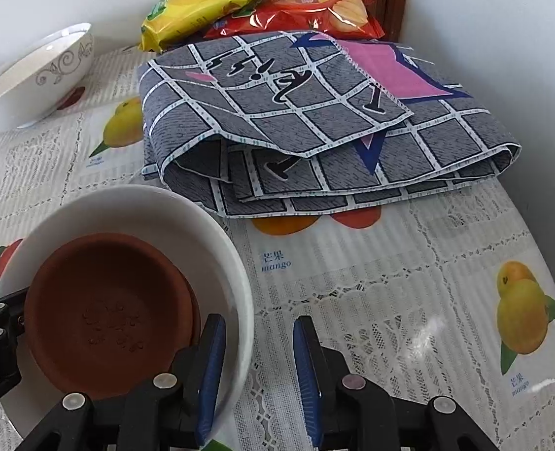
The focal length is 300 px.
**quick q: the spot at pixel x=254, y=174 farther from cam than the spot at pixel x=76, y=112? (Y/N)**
N

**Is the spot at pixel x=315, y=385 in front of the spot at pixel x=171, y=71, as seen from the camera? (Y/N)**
Y

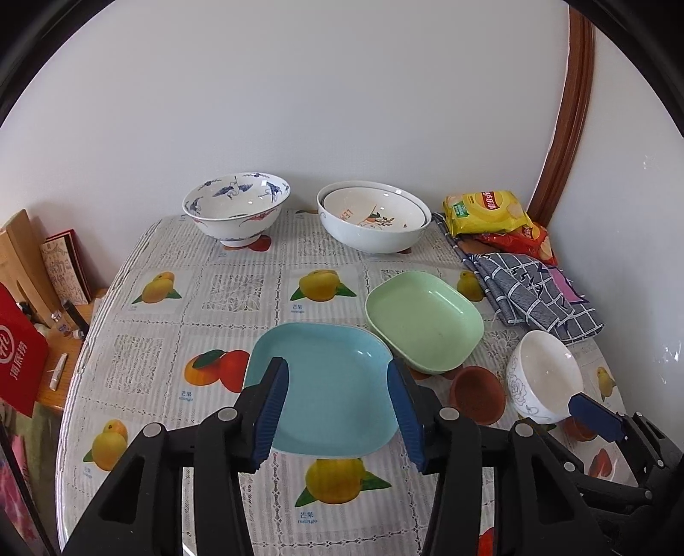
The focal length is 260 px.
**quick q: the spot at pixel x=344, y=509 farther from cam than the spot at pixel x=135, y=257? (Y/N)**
N

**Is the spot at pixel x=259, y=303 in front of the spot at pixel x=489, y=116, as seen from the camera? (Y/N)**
Y

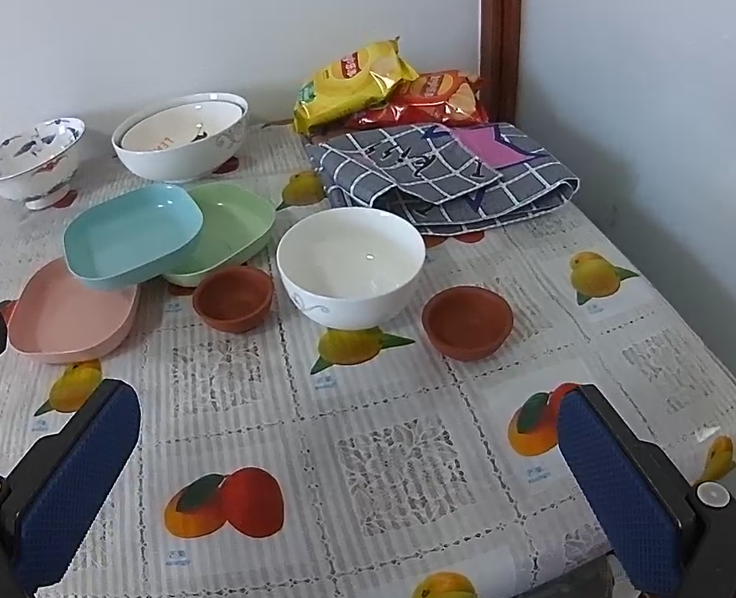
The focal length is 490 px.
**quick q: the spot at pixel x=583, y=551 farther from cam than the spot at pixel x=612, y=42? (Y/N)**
N

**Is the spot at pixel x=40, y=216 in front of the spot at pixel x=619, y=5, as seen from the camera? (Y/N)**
N

